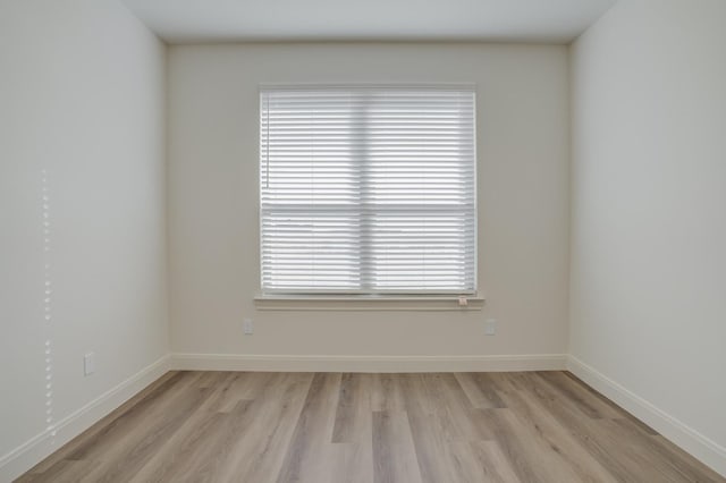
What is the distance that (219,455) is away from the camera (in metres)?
2.19

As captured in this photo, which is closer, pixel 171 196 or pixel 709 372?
pixel 709 372

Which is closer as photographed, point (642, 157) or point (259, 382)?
point (642, 157)

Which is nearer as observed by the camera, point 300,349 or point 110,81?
point 110,81

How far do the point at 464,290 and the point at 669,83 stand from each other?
1933 millimetres

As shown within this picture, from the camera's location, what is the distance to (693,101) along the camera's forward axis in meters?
2.23

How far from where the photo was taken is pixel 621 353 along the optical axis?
9.36 feet

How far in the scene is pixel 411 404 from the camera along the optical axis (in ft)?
9.37

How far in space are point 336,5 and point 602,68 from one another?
195 cm

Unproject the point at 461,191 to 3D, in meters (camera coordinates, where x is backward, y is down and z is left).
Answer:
(-3.53, -0.42, -0.81)

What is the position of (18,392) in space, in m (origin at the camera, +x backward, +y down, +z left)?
(-2.02, 0.72, 1.63)

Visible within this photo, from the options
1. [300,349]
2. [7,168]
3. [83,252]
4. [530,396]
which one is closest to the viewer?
[7,168]

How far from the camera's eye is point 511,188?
3527 millimetres

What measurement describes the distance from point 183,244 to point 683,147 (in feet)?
11.5

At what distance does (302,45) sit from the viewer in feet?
11.6

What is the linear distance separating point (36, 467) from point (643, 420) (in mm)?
3337

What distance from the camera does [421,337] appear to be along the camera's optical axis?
139 inches

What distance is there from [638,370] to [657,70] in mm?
1819

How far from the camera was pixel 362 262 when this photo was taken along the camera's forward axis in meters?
3.54

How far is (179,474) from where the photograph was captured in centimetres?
202

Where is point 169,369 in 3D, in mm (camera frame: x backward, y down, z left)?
(-3568, 1067, 1617)

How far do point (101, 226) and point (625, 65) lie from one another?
11.6ft

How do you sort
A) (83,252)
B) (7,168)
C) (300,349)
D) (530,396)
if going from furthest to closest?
(300,349) → (530,396) → (83,252) → (7,168)
